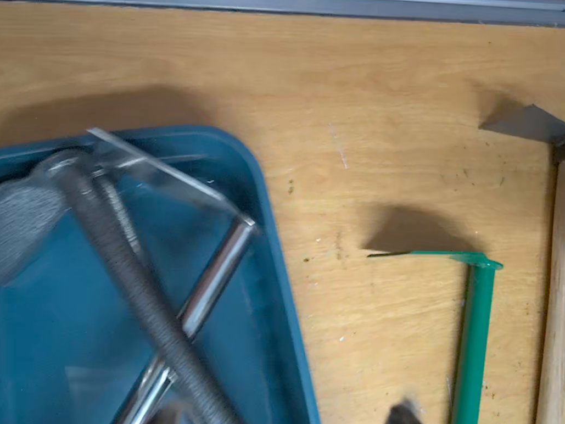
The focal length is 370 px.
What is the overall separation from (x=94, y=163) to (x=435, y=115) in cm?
35.9

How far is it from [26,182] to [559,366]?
0.50m

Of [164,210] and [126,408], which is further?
[164,210]

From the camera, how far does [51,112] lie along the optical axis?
1.088ft

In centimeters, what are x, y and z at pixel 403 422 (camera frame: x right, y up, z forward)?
(2.8, -4.6, 8.7)

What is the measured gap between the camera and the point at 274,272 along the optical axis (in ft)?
0.93

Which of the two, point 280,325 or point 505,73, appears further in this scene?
point 505,73

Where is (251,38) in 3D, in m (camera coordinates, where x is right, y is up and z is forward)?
(-0.033, 0.173, 0.394)

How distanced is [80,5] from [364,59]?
299mm

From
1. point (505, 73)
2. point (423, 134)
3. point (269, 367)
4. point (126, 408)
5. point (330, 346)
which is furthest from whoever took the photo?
point (505, 73)

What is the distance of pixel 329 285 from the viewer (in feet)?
1.19

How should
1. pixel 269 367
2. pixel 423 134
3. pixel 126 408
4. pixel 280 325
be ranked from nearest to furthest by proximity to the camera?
pixel 126 408 → pixel 280 325 → pixel 269 367 → pixel 423 134

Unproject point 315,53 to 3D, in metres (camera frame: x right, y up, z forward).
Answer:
(0.037, 0.163, 0.408)

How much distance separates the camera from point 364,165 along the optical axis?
0.40 metres

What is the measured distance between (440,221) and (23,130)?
0.42 metres

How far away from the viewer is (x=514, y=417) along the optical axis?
381mm

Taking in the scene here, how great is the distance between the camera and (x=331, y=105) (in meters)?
0.40

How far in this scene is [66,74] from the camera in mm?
341

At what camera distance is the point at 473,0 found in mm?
477

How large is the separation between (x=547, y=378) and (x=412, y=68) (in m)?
0.34

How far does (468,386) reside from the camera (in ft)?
1.17

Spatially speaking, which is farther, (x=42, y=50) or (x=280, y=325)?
(x=42, y=50)

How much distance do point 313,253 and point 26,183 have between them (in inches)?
9.57
